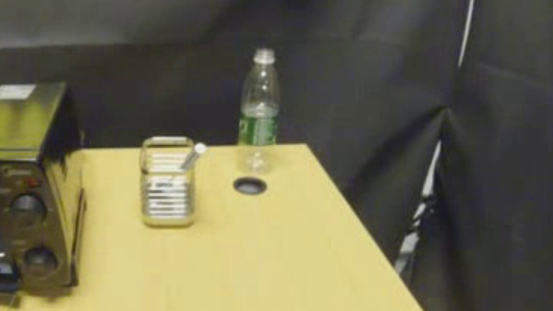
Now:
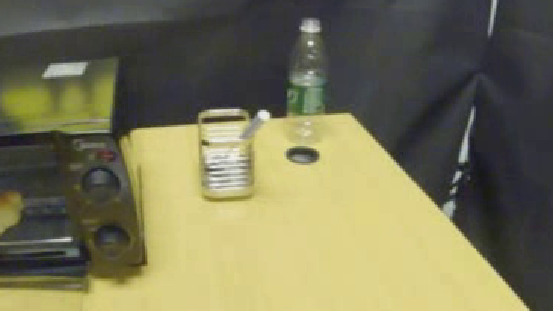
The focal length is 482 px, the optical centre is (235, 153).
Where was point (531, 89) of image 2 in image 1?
[496, 125]
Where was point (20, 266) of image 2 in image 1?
out of view
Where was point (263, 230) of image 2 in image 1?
[201, 258]
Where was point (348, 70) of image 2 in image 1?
[305, 101]
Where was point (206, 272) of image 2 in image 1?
[132, 299]
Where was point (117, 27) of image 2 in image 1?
[77, 48]
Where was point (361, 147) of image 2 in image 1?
[311, 179]
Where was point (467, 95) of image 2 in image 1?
[431, 130]
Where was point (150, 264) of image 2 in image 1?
[81, 286]
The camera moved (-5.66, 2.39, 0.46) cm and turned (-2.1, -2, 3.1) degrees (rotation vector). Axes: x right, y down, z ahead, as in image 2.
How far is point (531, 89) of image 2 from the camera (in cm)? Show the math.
Same point in image 1: (496, 125)
Lens distortion: too large to triangulate
Depth ≈ 91.0 cm
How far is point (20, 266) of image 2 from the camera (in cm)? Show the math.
Same point in image 1: out of view, so can't triangulate
Depth ≈ 48.5 cm
